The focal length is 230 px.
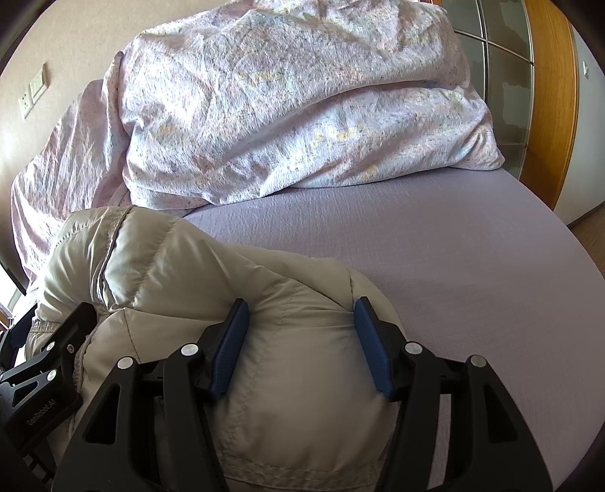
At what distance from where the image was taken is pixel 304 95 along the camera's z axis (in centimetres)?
22.1

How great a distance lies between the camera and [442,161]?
253 mm

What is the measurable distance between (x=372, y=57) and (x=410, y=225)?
0.21m

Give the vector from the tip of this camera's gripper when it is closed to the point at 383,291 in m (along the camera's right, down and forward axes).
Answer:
(0.061, -0.001, 0.039)

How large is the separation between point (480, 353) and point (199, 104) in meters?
0.37

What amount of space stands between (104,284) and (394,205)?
0.871ft

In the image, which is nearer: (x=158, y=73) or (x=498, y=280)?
(x=498, y=280)

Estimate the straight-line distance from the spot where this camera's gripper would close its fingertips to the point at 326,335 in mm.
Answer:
25

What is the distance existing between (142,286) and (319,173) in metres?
0.23

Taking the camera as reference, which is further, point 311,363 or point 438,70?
point 438,70

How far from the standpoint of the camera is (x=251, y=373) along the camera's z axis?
0.298 feet

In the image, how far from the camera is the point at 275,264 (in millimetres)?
118

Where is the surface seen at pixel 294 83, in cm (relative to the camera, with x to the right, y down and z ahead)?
(-0.8, -18.1, 21.6)

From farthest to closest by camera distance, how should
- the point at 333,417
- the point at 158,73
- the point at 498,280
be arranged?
the point at 158,73, the point at 498,280, the point at 333,417

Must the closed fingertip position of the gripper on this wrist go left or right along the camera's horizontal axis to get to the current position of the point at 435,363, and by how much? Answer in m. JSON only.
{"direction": "right", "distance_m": 0.045}

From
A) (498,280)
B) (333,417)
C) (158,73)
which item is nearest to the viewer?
(333,417)

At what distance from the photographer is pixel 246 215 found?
0.906 ft

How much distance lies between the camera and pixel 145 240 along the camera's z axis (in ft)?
0.36

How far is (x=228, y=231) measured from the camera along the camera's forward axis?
0.26 meters

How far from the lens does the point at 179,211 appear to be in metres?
0.30

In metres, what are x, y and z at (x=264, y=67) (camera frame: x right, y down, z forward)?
(-0.042, -0.203, 0.209)

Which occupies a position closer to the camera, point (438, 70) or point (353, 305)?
point (353, 305)

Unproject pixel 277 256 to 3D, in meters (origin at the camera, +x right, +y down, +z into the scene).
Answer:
(-0.012, 0.006, 0.120)

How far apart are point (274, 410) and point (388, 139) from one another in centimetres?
27.6

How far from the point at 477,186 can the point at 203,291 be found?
32.5 cm

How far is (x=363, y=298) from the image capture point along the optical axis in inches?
4.31

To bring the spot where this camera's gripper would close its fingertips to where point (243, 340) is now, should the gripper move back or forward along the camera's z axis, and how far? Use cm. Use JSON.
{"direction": "back", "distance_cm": 2.8}
